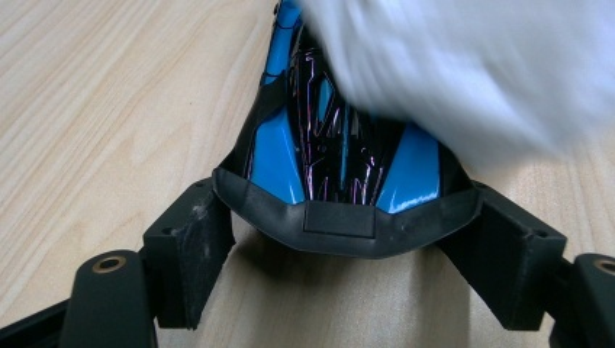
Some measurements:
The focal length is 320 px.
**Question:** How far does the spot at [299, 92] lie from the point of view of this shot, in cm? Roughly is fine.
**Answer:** 9

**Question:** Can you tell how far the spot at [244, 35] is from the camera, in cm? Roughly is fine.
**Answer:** 16

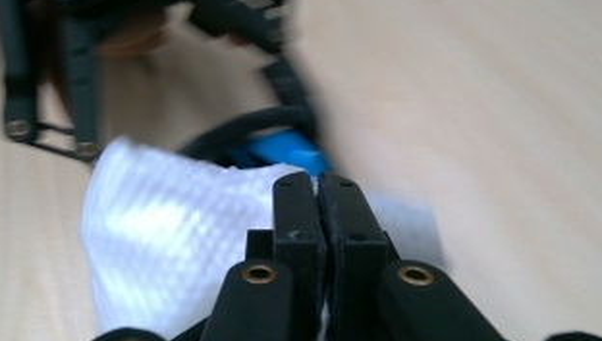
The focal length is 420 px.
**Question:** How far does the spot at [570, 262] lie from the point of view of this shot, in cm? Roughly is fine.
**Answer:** 16

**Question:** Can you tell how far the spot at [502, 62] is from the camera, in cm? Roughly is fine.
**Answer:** 23

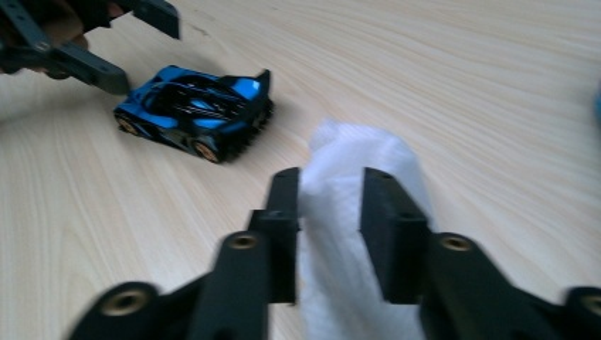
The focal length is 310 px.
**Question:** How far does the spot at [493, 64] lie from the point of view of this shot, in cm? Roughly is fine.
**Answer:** 22

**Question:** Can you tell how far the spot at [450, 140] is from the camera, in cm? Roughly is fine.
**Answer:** 19

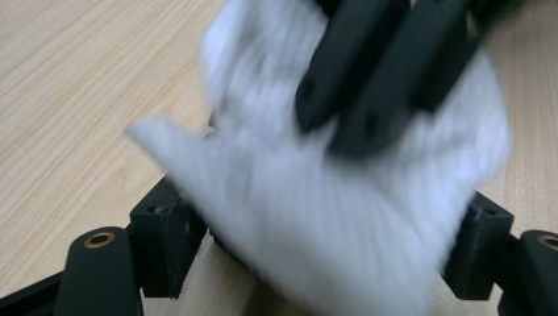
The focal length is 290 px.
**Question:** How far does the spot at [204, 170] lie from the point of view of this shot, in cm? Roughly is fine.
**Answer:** 7

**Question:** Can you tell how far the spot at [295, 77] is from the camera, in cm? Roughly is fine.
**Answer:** 8

